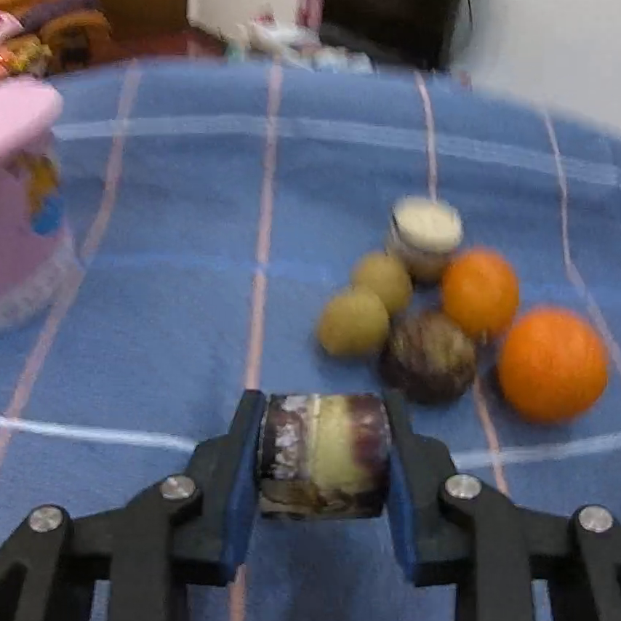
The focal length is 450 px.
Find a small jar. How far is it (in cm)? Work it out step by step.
Position in the image: (424, 238)
Endpoints: (388, 234), (459, 246)
Span in pixels = √((459 - 388)² + (246 - 234)²) = 72 px
Physical span ≈ 3.3 cm
Distance = focal length × physical span / span in pixels = 450 × 3.3 / 72 = 20.6 cm
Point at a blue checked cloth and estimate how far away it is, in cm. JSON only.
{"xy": [225, 195], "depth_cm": 22.9}
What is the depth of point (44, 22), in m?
2.199
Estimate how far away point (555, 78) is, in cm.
112.5
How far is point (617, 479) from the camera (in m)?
0.141
